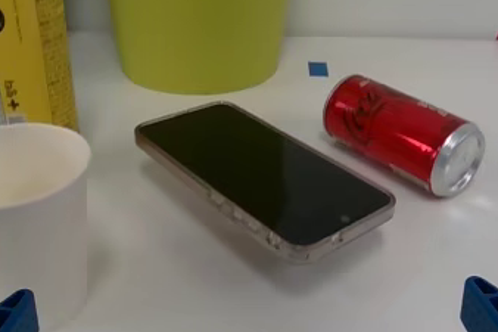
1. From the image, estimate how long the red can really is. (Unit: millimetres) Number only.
113
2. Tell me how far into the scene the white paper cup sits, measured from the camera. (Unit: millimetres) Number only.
231
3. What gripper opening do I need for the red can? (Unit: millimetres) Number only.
52
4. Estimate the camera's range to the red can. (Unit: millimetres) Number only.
380
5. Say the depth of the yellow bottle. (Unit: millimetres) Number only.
324
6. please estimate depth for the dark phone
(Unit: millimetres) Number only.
330
